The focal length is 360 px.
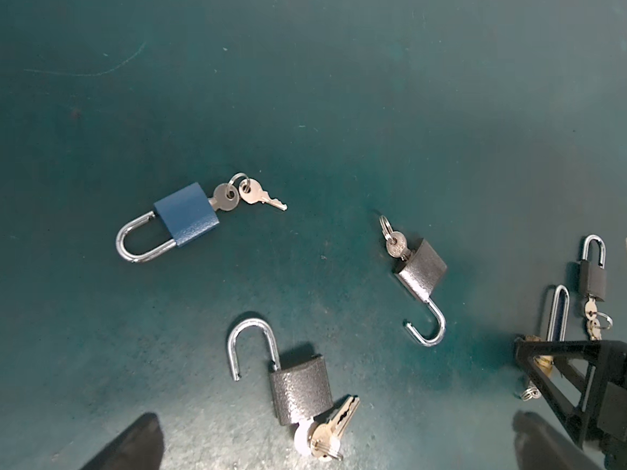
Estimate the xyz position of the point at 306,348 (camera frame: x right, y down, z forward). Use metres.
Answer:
(-0.004, 0.064, 0.221)

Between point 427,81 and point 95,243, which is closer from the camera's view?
point 95,243

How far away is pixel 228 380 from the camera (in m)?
0.202

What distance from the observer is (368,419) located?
23.1 cm

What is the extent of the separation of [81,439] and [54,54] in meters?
0.173

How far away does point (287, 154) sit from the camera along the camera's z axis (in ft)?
0.751

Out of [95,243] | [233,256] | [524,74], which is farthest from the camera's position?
[524,74]

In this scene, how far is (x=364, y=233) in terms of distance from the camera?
24.5cm

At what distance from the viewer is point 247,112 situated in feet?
0.728

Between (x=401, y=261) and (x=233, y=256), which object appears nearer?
(x=233, y=256)

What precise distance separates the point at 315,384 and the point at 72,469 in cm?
11.7

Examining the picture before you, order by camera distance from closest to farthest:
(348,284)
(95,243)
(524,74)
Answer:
(95,243) → (348,284) → (524,74)

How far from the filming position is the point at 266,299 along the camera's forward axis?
21.4 centimetres

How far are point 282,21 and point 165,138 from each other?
0.351ft

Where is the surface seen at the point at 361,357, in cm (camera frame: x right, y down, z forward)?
(3.1, 7.4, 23.4)

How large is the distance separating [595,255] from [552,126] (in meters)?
0.128

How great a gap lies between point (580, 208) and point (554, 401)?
0.628 ft

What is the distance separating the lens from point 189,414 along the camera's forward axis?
0.633 ft

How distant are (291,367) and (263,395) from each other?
0.021m

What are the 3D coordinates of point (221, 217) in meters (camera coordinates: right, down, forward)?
(-0.051, -0.009, 0.210)

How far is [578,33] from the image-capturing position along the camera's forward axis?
0.374m

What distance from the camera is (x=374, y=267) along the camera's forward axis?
244 mm

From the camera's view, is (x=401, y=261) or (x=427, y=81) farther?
(x=427, y=81)
